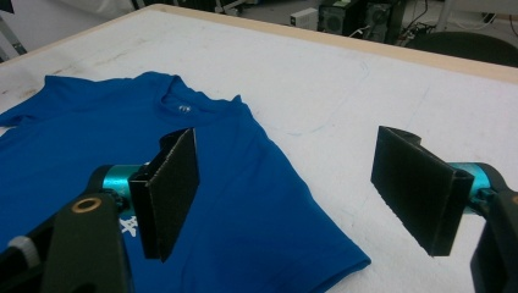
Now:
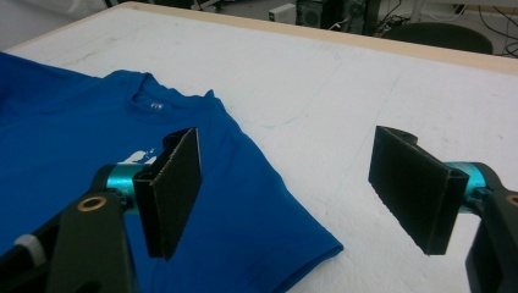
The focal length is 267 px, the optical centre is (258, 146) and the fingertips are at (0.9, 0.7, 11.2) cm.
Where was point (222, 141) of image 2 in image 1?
[249, 146]
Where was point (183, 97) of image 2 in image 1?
[211, 100]
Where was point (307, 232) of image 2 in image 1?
[333, 243]
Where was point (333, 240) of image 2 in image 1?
[360, 253]
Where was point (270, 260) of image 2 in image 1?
[296, 270]
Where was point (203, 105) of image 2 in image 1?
[230, 110]
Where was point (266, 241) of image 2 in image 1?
[292, 250]
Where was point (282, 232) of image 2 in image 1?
[308, 242]
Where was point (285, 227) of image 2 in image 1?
[311, 237]
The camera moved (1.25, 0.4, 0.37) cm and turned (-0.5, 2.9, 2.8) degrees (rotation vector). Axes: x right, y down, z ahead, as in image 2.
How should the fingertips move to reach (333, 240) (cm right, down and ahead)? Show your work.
Same point in image 1: (360, 253)
Lens distortion: small, but the shift is too small to rely on once the turn is undone
Estimated depth ≈ 17.2 cm
Right of the camera = (x - centre x) * depth / focal length = (333 - 258) * 17.2 / 267 = 4.8 cm
Down from the camera = (y - centre y) * depth / focal length = (240 - 146) * 17.2 / 267 = 6.1 cm
From the fingertips = (right, down, depth) - fingertips = (4.8, 6.1, 17.2) - (0.9, 0.7, 11.2) = (3.9, 5.4, 6.0) cm
Would the fingertips close on that exact spot? no
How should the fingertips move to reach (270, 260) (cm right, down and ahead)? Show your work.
Same point in image 1: (296, 270)
Lens distortion: small
Corrected for the turn = (296, 270) rotated by (0.5, -2.9, -2.8) degrees = (288, 265)
Shift in x = 288 - 270 = 18 px
Pixels from centre = 288 - 258 = 30 px
Depth = (focal length * move right - pixels from centre * move ahead) / shift = (267 * 1.25 - 30 * 0.37) / 18 = (333.75 - 11.1) / 18 = 322.65 / 18 = 17.9 cm
Right of the camera = (x - centre x) * depth / focal length = (270 - 258) * 17.9 / 267 = 0.8 cm
Down from the camera = (y - centre y) * depth / focal length = (260 - 146) * 17.9 / 267 = 7.6 cm
From the fingertips = (right, down, depth) - fingertips = (0.8, 7.6, 17.9) - (0.9, 0.7, 11.2) = (-0.1, 6.9, 6.7) cm
Would the fingertips close on that exact spot? no
